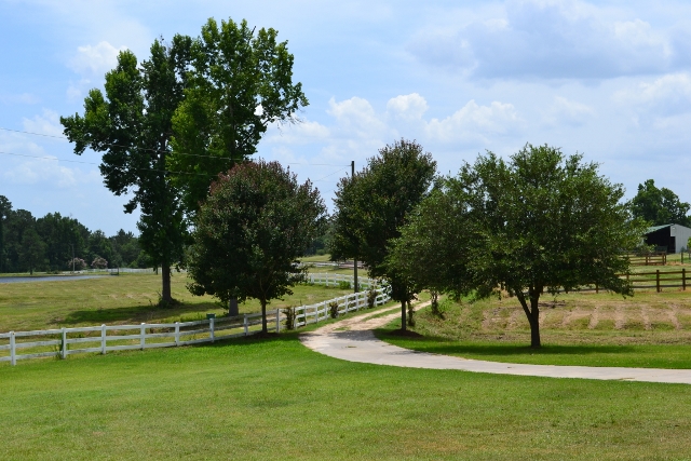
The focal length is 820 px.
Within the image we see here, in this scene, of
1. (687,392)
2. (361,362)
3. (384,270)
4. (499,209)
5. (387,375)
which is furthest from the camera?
(384,270)

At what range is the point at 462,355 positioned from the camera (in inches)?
1046

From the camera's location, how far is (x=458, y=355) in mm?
26625

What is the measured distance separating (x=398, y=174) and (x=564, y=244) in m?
9.50

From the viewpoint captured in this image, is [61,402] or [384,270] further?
[384,270]

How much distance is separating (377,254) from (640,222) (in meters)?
11.6

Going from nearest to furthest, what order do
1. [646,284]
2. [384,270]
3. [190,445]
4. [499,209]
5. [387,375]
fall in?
[190,445] → [387,375] → [499,209] → [384,270] → [646,284]

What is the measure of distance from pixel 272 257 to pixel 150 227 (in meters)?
22.2

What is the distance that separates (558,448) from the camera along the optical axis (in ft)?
37.4

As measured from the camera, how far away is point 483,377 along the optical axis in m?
19.5

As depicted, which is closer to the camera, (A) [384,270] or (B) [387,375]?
(B) [387,375]

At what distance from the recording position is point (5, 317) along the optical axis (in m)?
52.5

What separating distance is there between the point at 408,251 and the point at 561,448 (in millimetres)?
20746

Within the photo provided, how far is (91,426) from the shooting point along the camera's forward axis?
14477 mm

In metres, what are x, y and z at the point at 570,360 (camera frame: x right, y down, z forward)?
(6.53, 3.76, 23.67)

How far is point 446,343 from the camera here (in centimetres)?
3244

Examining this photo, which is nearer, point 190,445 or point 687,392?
point 190,445

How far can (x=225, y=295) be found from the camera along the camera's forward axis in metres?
36.8

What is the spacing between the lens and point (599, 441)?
11766 mm

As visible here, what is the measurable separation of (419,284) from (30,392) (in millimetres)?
16663

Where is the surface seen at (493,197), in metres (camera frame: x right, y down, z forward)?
(5.64, -1.27, 30.97)

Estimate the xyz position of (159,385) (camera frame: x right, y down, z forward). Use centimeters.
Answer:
(-468, 391, 2050)

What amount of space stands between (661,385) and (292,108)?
3386cm
